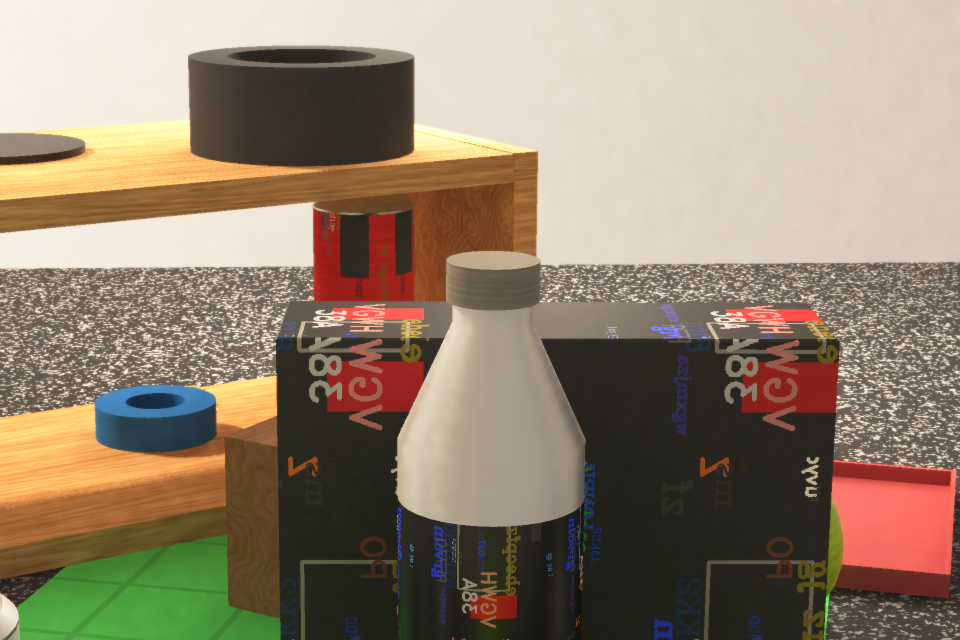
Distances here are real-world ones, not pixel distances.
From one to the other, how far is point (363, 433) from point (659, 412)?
0.345ft

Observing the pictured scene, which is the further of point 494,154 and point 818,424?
point 494,154

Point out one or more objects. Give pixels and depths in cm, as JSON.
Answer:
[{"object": "bottle", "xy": [490, 472], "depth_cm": 59.8}]

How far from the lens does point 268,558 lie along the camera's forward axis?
32.62 inches

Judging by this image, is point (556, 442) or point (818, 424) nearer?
point (556, 442)

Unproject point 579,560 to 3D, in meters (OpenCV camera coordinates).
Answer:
(0.032, 0.078, 0.626)

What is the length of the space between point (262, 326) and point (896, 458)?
48.7 centimetres

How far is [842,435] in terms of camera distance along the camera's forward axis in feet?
3.65

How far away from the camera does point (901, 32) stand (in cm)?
454.1

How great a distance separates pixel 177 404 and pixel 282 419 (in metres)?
0.39

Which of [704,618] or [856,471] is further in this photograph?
[856,471]

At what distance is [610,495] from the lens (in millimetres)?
690

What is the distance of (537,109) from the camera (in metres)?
3.98

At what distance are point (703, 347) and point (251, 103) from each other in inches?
13.37

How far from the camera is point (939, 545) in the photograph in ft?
3.02

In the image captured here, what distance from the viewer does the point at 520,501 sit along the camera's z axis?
602 mm

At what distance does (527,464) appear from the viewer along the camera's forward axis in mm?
600

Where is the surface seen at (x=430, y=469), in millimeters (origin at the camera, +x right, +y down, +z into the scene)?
(-16, 47, 605)
